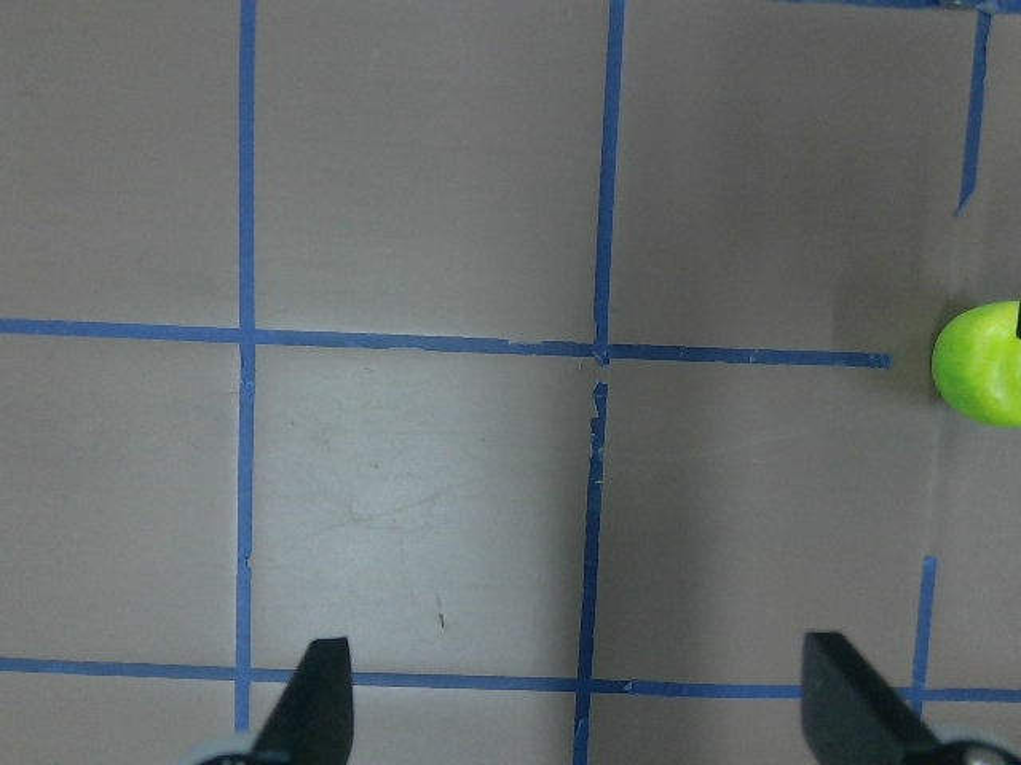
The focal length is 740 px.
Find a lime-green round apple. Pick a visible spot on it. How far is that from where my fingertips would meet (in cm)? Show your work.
Where the fingertips would meet: at (572, 650), depth ≈ 16.0 cm
Lime-green round apple: at (977, 354), depth ≈ 45.2 cm
Forward = object depth − fingertip depth = 45.2 − 16.0 = 29.2 cm
Right of the fingertips ≈ 27.1 cm
Down from the fingertips ≈ -7.6 cm
Distance = √(forward² + right² + down²) = √(29.2² + 27.1² + (-7.6)²) = 40.6 cm
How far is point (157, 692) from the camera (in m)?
0.520
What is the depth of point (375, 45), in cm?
48.2
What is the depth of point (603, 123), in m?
0.489
